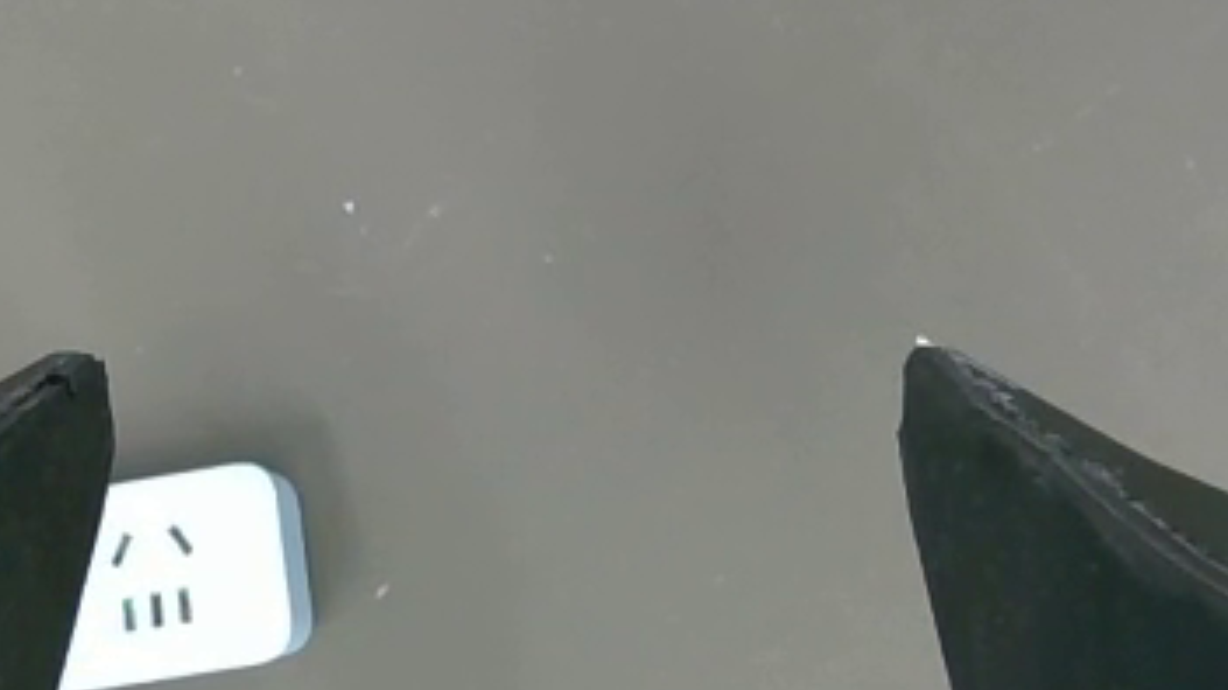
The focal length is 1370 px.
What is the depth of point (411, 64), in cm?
34.1
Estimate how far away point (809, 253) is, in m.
0.326
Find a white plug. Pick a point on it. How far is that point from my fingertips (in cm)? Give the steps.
Where the fingertips would meet: pixel (499, 385), depth: about 14.9 cm
White plug: pixel (197, 590), depth: about 30.2 cm
Ahead = object depth - fingertip depth = 30.2 - 14.9 = 15.3 cm
Right of the fingertips: about -6.6 cm
Down from the fingertips: about 6.5 cm
Total distance = sqrt(ahead^2 + right^2 + down^2) = sqrt(15.3^2 + (-6.6)^2 + 6.5^2) = 17.9 cm
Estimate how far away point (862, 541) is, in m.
0.318
